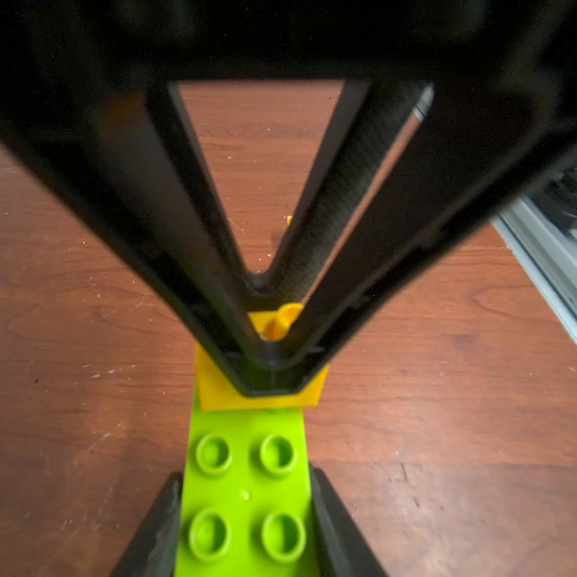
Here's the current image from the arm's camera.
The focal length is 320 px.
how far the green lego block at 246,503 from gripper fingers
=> about 1.0 cm
